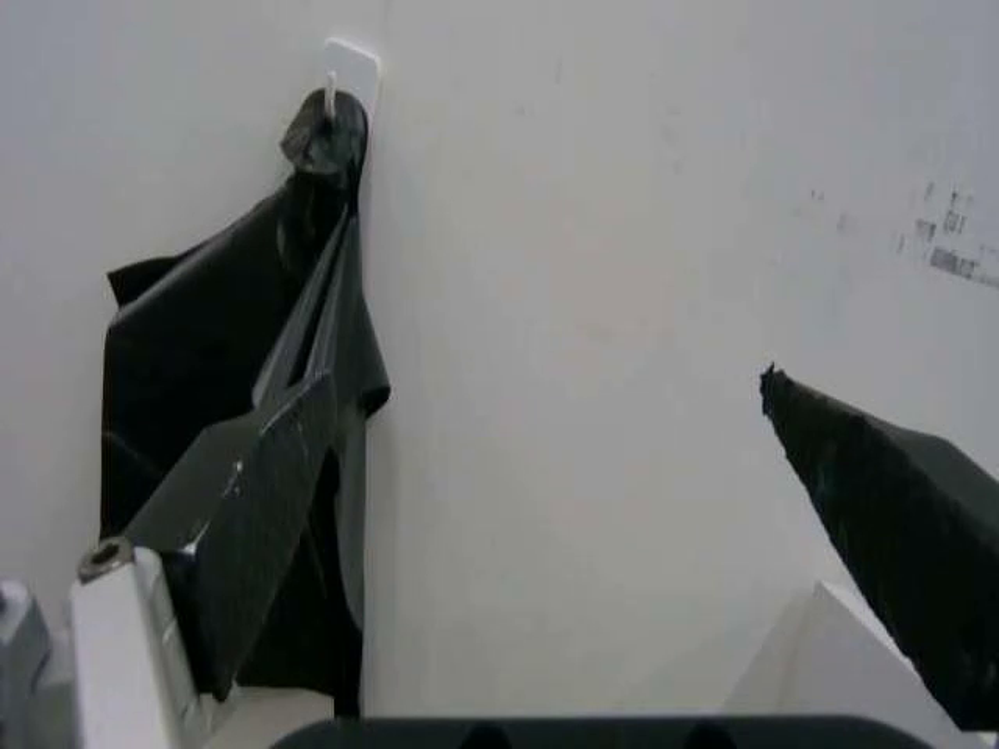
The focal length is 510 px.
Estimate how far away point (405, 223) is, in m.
0.430
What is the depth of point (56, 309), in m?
0.443
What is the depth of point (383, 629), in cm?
48.0
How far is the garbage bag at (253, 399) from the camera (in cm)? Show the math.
True size ≈ 22.2 cm
Opposite edges: (103, 394), (381, 404)
Apparent size = √((381 - 103)² + (404 - 394)²) = 278 px
Depth = focal length · true size / apparent size = 510 · 22.2 / 278 = 40.7 cm
